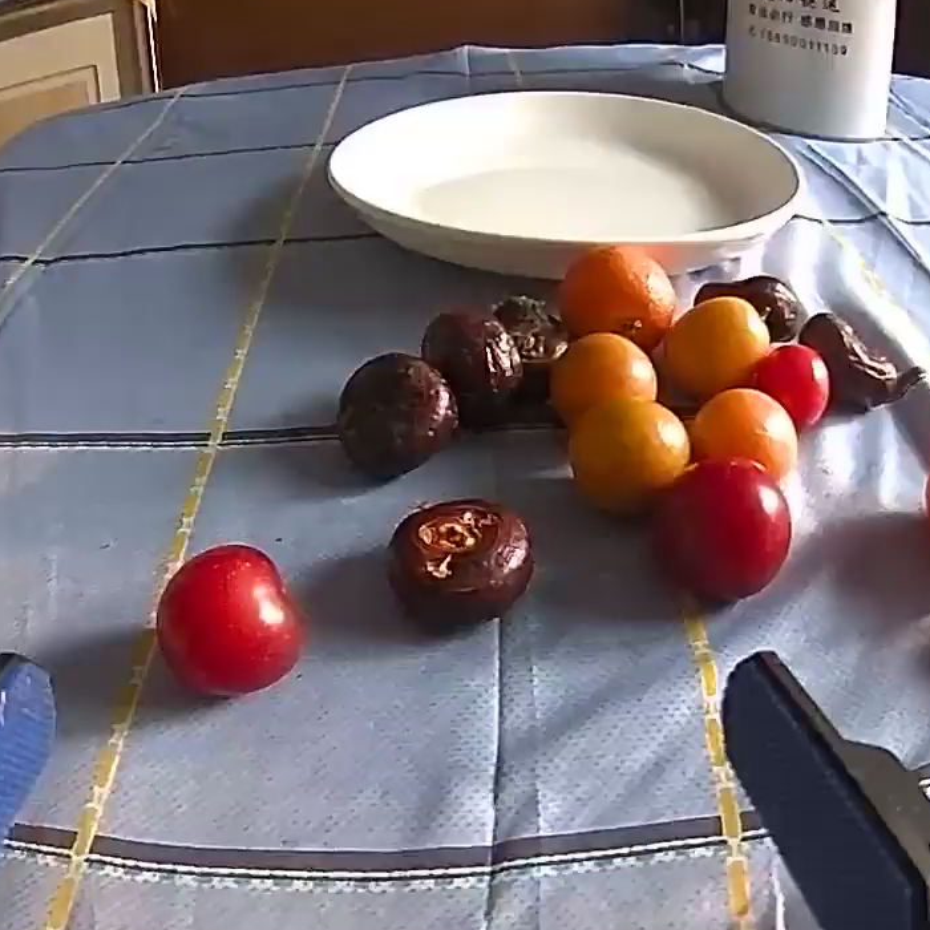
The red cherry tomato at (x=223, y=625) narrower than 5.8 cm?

yes

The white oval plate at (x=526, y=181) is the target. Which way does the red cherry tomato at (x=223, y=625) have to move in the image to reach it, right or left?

right

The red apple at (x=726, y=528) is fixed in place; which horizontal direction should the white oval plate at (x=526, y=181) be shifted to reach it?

right

